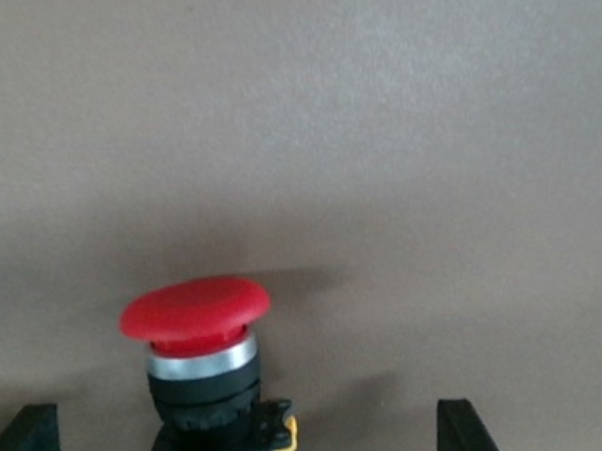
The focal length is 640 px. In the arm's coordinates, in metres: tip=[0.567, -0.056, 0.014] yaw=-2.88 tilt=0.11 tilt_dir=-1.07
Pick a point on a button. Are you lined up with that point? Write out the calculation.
Button: at (203, 420)
Where the gripper would land: (249, 407)
Gap right in the picture ≈ -0.011 m
Gap up in the picture ≈ -0.002 m
Picture right, in the arm's axes = (cos(yaw), sin(yaw)) = (cos(-2.88), sin(-2.88)) = (-0.966, -0.259)
Picture up, in the arm's axes = (-sin(yaw), cos(yaw)) = (0.259, -0.966)
Move = gap right × picture right + gap up × picture up = -0.011 × (-0.966, -0.259) + (-0.002) × (0.259, -0.966) = (0.010, 0.005) m
New position = tip + move = (0.567, -0.056) + (0.010, 0.005) = (0.577, -0.051) m
Length of the move = √(0.010² + 0.005²) = 0.011 m
Lined up (within 0.02 m)? 0.011 < 0.02, so yes
